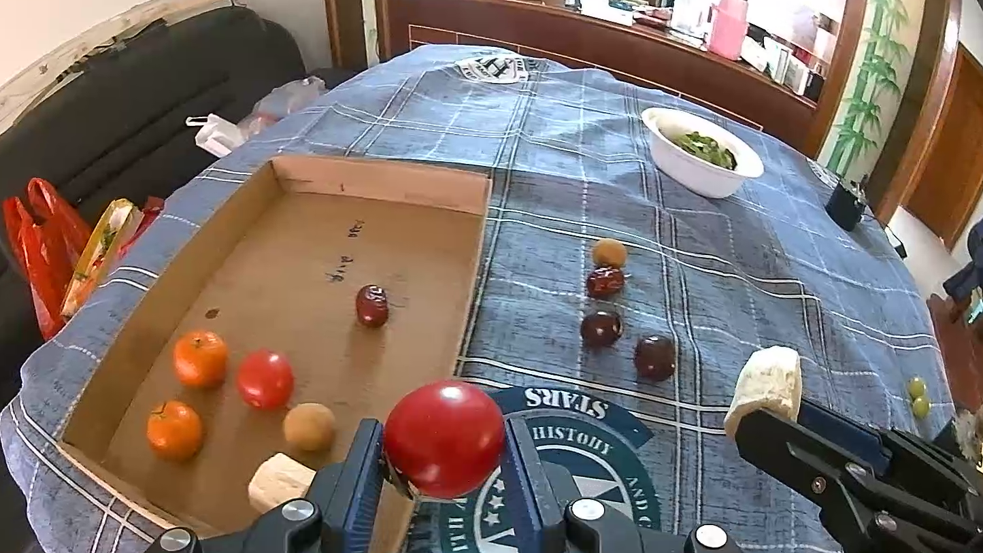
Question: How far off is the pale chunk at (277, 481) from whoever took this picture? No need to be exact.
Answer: About 17 cm.

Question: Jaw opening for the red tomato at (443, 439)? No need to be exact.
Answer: About 3 cm.

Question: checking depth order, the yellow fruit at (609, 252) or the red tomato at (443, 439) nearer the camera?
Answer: The red tomato.

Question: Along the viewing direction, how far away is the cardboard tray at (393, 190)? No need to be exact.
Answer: About 34 cm.

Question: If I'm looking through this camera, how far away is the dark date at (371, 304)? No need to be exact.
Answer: About 25 cm.

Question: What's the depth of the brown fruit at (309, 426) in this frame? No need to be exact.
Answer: About 20 cm.

